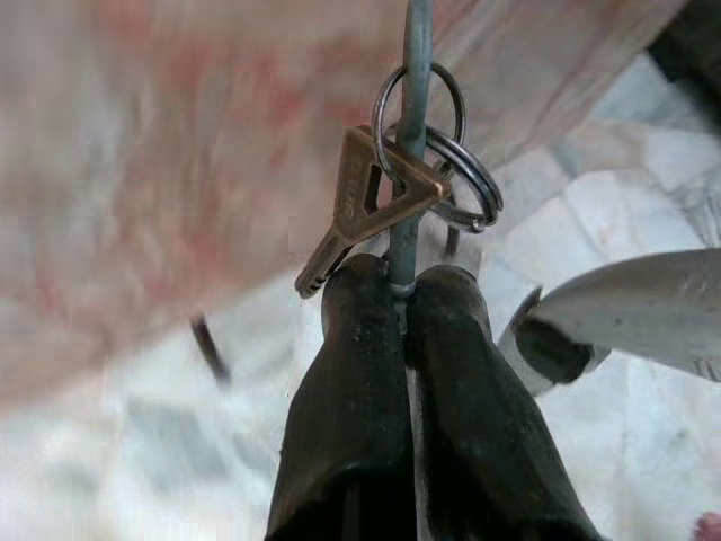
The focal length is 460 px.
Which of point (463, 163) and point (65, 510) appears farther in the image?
point (65, 510)

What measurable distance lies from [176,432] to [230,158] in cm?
59.6

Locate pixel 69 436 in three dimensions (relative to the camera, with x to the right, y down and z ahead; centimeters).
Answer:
(-47.4, 26.6, 73.0)

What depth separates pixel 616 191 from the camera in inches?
39.29

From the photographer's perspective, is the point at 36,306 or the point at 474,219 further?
the point at 36,306

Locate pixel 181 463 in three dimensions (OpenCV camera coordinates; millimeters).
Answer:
(-298, 314, 742)

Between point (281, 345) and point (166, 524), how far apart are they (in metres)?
0.33

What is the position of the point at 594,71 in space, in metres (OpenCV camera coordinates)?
(0.280, -0.243, 0.555)

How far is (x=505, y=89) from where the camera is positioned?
463mm

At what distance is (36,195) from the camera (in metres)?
0.25

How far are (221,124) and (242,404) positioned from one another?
0.60 metres

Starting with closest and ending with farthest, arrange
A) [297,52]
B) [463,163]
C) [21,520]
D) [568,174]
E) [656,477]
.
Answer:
[463,163], [297,52], [21,520], [656,477], [568,174]

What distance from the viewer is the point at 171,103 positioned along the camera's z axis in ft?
0.81

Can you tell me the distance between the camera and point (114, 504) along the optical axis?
714mm

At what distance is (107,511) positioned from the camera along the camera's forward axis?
27.99 inches

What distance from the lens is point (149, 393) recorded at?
0.76 meters

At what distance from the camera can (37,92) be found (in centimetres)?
20.1

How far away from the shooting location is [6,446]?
71.5 centimetres

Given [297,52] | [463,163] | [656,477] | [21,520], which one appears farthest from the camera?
[656,477]

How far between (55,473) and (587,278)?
32.03 inches

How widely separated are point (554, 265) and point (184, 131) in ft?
2.72

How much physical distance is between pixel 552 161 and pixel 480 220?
1.01 m

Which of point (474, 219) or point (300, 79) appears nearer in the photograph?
point (474, 219)
